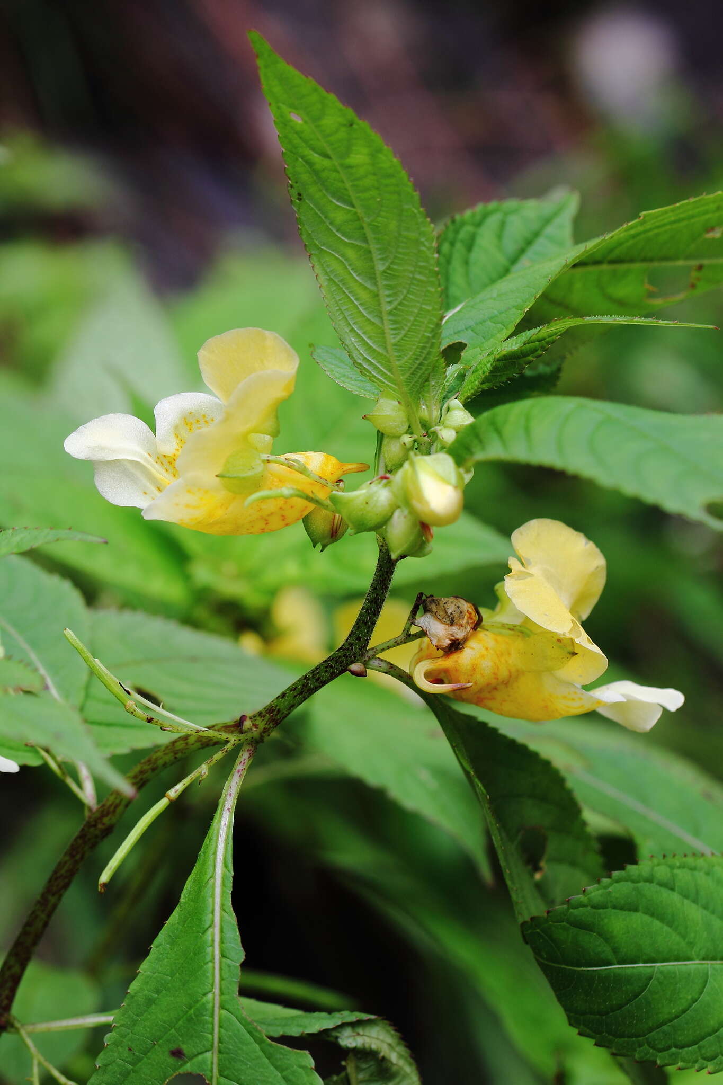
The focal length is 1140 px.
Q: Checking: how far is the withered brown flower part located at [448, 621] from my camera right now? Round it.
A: ~14 centimetres
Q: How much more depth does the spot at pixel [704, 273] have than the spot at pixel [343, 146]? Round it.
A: ~3 centimetres
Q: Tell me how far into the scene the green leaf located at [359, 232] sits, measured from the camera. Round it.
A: ~13 centimetres
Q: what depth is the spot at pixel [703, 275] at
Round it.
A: ~16 centimetres
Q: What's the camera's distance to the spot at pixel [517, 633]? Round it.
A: ~15 centimetres
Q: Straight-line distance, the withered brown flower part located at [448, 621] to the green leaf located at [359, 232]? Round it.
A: ~5 centimetres
